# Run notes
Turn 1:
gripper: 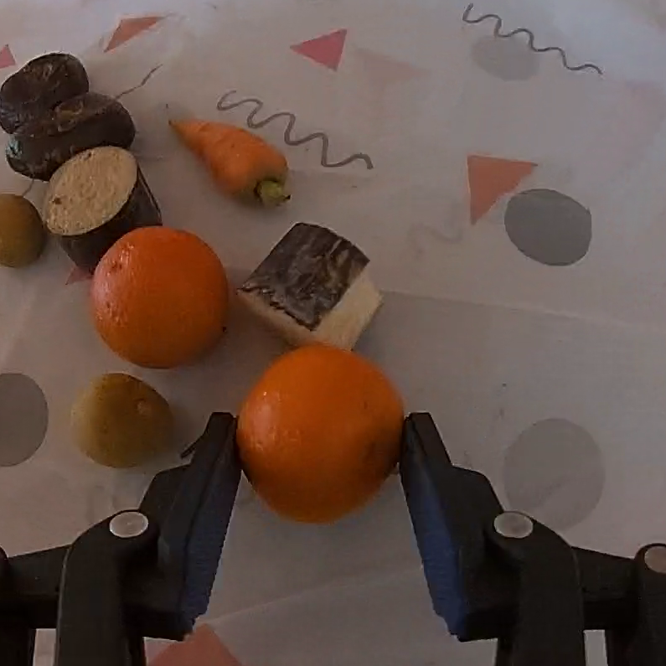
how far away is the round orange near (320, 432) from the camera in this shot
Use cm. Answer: 10.0 cm
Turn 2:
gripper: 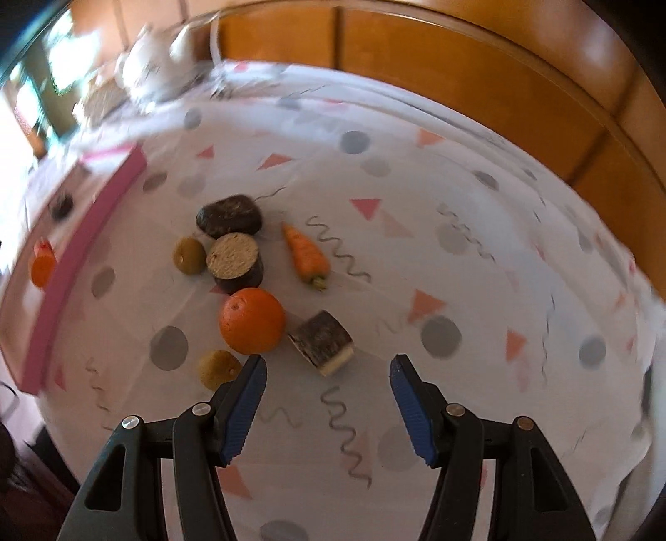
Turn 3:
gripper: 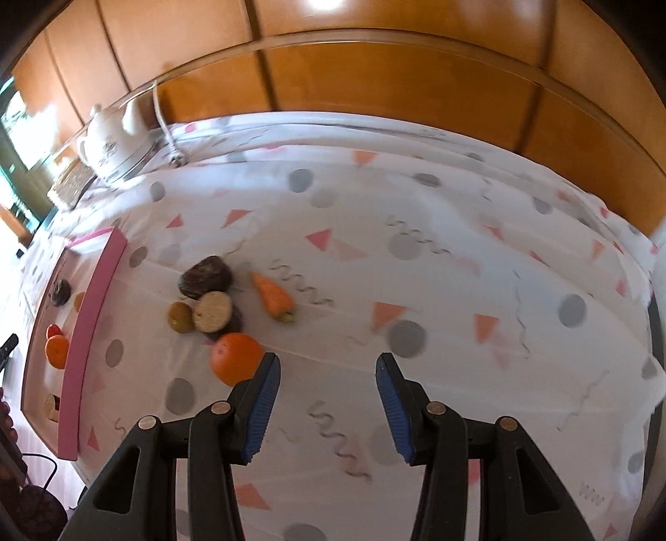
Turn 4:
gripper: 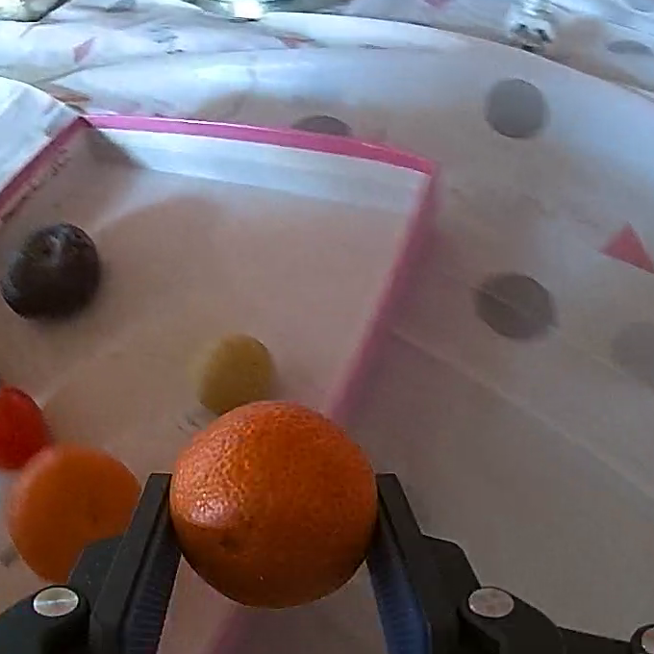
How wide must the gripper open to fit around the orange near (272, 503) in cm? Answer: 3.7 cm
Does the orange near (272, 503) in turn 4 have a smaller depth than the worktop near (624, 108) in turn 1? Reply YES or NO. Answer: YES
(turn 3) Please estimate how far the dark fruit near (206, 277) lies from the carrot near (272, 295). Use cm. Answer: 5.8 cm
